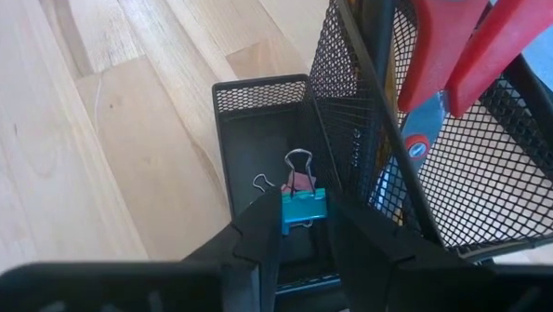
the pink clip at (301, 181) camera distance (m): 0.18
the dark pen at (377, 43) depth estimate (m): 0.10
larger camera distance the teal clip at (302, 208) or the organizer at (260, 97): organizer
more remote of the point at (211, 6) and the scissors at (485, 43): point at (211, 6)
